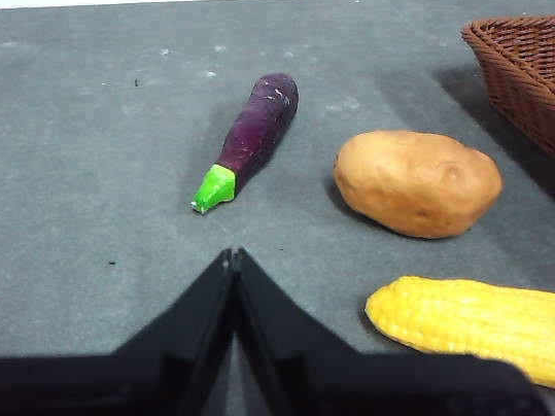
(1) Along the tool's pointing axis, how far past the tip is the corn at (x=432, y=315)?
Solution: 0.055m
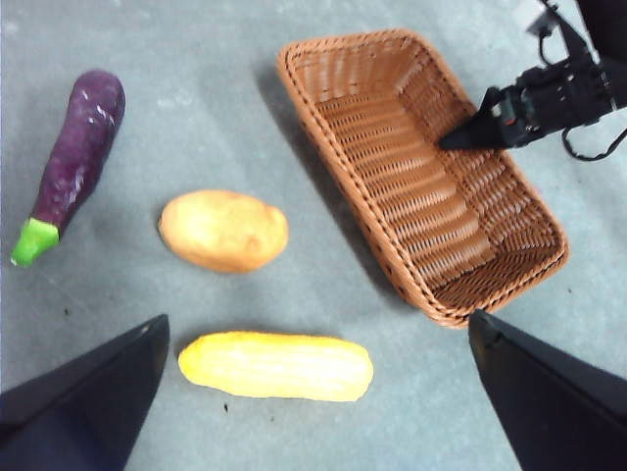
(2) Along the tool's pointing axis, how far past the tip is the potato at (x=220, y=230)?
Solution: 0.176m
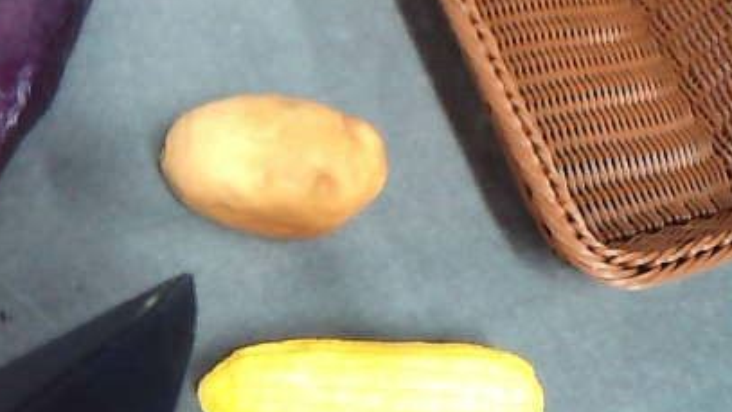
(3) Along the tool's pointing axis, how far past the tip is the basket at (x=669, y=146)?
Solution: 0.327m
